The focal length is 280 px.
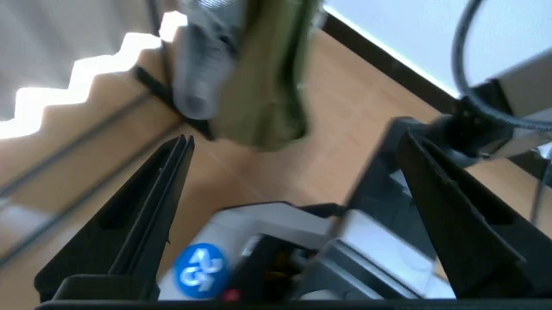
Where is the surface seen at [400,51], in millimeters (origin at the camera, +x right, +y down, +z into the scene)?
(543, -438, 1188)

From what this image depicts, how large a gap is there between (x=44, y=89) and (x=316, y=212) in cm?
86.4

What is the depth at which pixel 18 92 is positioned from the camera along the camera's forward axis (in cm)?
79.7

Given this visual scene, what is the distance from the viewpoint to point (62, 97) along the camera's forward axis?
903mm

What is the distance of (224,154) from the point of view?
94.6cm

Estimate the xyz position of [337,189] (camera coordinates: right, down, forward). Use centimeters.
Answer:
(22.9, 12.2, 98.7)

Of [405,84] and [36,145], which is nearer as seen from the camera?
[36,145]

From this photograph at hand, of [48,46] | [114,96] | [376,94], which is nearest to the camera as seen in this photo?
[48,46]

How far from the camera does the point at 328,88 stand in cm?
118.8

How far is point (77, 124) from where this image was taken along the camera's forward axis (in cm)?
92.0

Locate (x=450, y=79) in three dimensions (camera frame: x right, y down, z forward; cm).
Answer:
(72.2, -30.4, 113.3)

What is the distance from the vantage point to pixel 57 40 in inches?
30.63

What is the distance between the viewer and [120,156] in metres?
0.895

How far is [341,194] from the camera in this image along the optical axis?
980 mm

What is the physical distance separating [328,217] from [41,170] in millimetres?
843

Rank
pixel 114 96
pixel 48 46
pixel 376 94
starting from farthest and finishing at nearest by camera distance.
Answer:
pixel 376 94
pixel 114 96
pixel 48 46

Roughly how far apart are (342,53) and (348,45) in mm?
61

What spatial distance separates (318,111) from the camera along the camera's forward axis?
1124 mm

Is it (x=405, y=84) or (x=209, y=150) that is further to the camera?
(x=405, y=84)

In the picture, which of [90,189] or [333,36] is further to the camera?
[333,36]

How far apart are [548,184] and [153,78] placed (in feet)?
5.470

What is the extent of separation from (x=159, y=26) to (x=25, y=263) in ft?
2.657

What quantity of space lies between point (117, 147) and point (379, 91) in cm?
104.8
